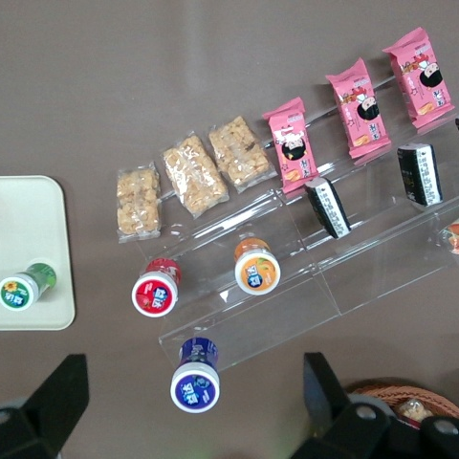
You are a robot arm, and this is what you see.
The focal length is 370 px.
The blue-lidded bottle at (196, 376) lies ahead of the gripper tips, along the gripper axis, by 23.4 cm.
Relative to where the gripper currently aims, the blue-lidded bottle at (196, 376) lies 2.0 cm left and 13.9 cm down.
